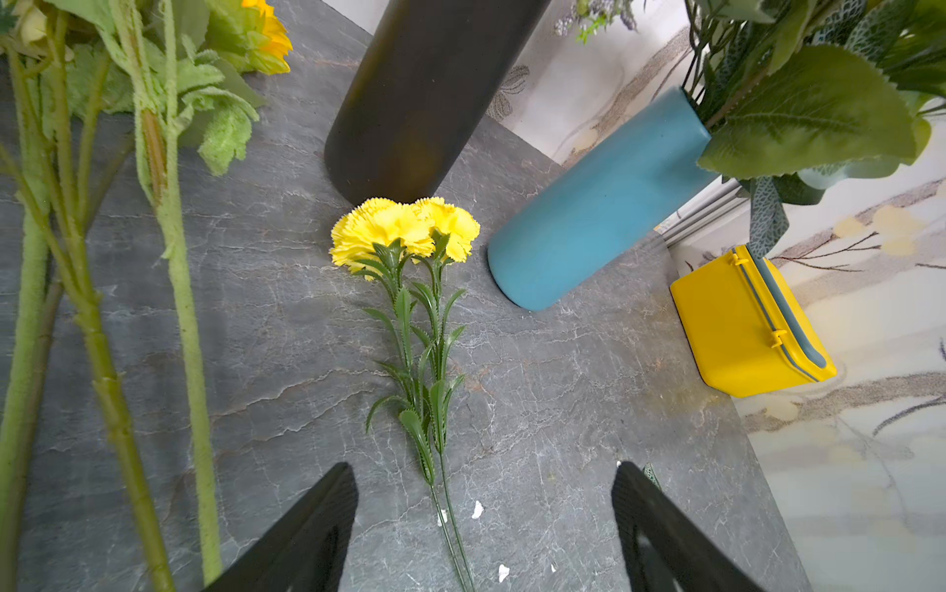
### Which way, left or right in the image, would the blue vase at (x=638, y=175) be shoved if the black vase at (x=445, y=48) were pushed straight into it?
Right

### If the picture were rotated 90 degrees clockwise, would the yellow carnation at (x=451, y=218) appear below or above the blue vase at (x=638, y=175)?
Above

